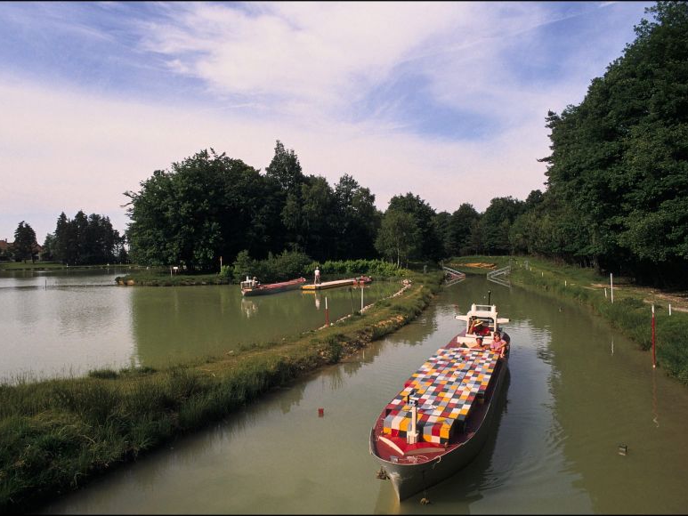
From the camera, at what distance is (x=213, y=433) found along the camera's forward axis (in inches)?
403

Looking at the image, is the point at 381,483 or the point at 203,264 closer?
the point at 381,483

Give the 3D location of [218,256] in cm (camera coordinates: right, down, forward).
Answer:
(-1677, -18, 5928)

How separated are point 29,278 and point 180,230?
95.8 feet

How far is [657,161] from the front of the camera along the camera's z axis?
21830mm

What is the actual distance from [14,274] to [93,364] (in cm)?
7842

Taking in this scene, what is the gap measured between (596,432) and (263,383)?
338 inches

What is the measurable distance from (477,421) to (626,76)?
27977 mm

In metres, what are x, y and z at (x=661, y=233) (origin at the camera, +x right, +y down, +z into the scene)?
(15.84, -1.22, 22.61)

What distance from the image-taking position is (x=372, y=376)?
15.0 m

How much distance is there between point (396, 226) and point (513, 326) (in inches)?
1626

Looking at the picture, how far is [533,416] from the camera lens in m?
11.7

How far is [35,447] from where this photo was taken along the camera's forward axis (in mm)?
7820

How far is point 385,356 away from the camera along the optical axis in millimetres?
17880

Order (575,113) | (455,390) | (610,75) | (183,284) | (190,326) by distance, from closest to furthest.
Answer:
(455,390), (190,326), (610,75), (575,113), (183,284)

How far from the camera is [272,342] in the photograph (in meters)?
18.5

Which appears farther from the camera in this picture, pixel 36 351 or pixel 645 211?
pixel 645 211

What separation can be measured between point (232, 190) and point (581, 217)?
47135mm

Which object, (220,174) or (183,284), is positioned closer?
(183,284)

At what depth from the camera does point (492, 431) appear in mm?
10610

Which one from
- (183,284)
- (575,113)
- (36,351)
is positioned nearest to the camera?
(36,351)

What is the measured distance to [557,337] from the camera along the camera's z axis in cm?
2142

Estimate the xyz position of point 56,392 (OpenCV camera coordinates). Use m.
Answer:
(-6.29, 2.95, 9.65)
